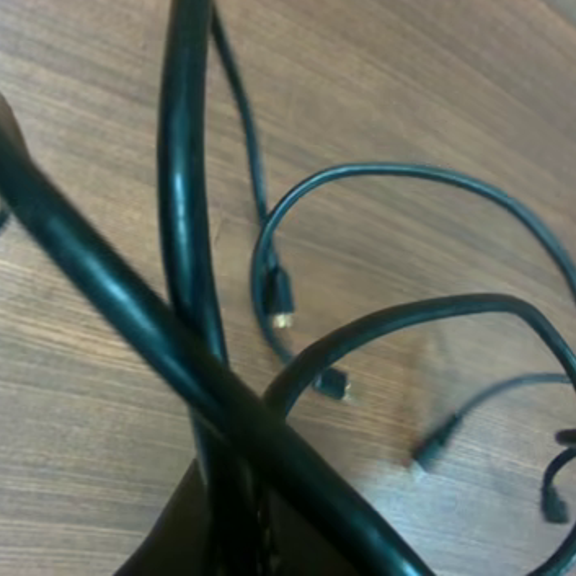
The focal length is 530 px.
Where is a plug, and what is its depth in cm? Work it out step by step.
Position in the image: (276, 299)
Edge pixels: (279, 266), (279, 327)
Size in pixels = 327 − 266 = 61 px
Real size ≈ 3.8 cm
Distance = focal length × real size ÷ size in pixels = 530 × 3.8 ÷ 61 = 33.0 cm
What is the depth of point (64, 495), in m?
0.28
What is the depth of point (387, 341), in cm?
36.6
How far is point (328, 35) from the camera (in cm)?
35.3
